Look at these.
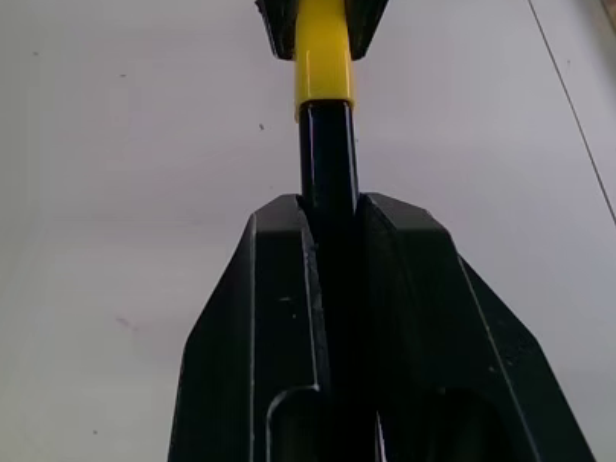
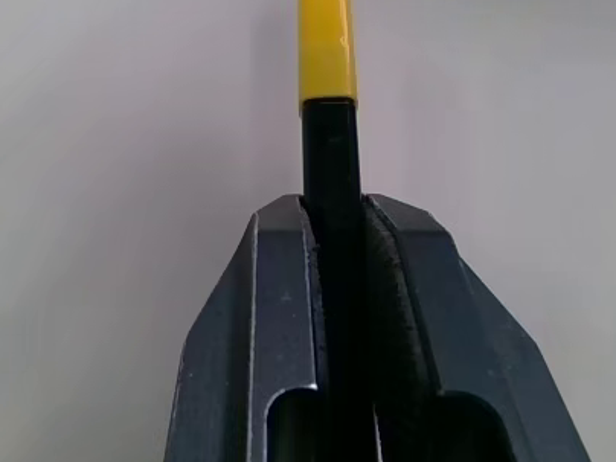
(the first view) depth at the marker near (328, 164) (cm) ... 9.3
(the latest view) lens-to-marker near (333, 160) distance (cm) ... 9.4
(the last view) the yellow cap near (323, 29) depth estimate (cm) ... 10.1
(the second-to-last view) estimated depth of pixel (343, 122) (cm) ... 9.5
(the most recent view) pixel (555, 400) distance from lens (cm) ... 6.5
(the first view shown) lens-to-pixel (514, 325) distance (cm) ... 6.9
